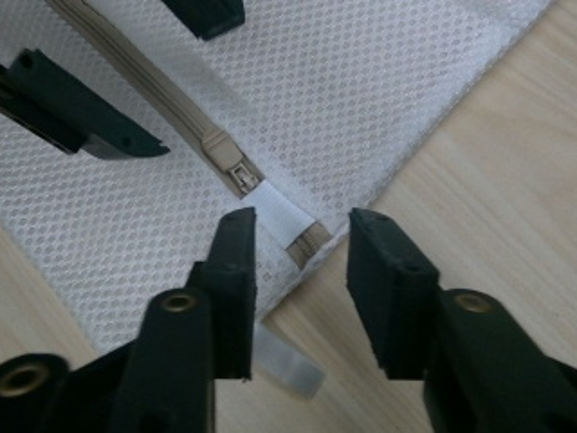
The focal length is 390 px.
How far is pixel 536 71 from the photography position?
15.4 cm

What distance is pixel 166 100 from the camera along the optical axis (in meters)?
0.154

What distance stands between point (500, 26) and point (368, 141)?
0.069 metres

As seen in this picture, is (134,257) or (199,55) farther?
(199,55)

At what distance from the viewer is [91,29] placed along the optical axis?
0.163m

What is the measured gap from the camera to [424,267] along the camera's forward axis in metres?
0.075

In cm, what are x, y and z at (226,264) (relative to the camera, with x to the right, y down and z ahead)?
(-1.1, 0.8, 6.9)

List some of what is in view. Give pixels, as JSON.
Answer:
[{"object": "small clear strip", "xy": [285, 361]}]

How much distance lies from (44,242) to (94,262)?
2.2 cm

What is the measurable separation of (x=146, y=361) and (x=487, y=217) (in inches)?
5.09

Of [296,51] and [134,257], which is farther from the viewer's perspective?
[296,51]

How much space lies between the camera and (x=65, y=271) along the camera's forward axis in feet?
0.459

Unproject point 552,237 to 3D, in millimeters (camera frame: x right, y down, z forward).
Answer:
(92, 7, 140)

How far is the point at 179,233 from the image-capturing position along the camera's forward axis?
0.140 m

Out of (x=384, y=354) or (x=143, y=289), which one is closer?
(x=384, y=354)

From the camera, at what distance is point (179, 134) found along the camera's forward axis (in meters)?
0.150

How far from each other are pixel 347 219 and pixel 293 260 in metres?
0.025

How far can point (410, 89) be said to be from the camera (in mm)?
152
